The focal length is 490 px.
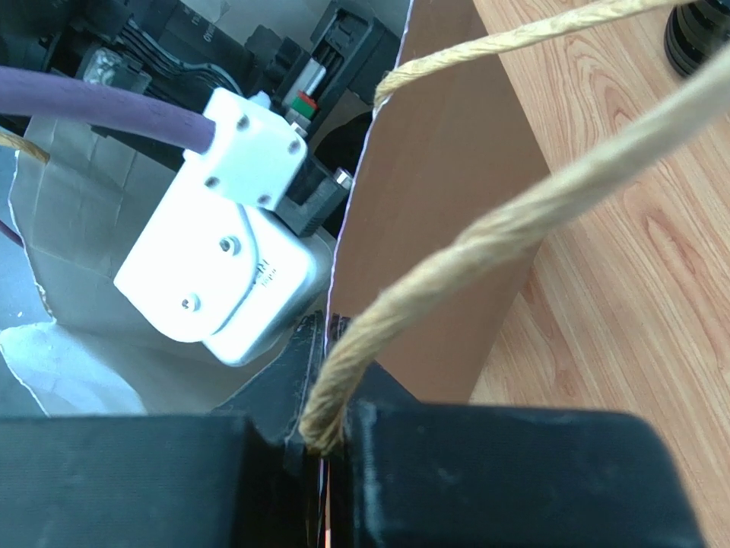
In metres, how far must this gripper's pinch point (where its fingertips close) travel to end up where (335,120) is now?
0.074

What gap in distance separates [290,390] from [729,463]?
34.4 cm

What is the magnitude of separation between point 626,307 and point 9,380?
0.572 meters

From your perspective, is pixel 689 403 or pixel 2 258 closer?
pixel 689 403

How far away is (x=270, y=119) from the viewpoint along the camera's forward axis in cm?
10.0

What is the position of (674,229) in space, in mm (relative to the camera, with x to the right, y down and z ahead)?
(213, -31, 354)

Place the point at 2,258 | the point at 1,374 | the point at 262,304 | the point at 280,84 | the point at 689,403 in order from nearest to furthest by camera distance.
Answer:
the point at 262,304
the point at 280,84
the point at 689,403
the point at 1,374
the point at 2,258

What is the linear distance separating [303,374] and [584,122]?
1.196 feet

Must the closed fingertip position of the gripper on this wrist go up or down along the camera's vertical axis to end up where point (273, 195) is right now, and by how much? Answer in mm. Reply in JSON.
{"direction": "up", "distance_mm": 34}

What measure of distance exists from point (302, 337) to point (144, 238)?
0.049 meters

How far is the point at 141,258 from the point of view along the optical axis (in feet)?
0.414

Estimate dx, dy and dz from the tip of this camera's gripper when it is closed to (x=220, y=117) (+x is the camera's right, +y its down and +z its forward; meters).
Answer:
(-0.015, -0.048, -0.054)

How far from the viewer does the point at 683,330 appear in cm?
34.0

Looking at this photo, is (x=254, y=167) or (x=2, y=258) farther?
(x=2, y=258)

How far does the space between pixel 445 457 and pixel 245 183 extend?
0.274ft

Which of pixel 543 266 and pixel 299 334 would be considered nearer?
pixel 299 334

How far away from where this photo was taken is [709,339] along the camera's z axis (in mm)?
335

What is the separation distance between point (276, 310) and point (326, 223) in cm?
2.9

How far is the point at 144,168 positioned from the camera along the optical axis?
0.646 ft

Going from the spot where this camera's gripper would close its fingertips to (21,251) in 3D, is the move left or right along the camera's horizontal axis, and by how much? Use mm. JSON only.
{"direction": "left", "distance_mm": 369}

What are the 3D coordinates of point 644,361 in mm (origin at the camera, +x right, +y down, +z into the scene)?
(186, 58, 342)

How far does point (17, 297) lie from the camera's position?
50.0 cm

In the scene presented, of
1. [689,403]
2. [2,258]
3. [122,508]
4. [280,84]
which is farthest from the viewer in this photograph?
[2,258]

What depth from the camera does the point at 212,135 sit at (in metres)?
0.095

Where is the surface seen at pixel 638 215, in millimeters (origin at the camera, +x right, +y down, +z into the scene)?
(192, -42, 362)

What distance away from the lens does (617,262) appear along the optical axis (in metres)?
0.359

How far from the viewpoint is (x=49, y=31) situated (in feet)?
0.427
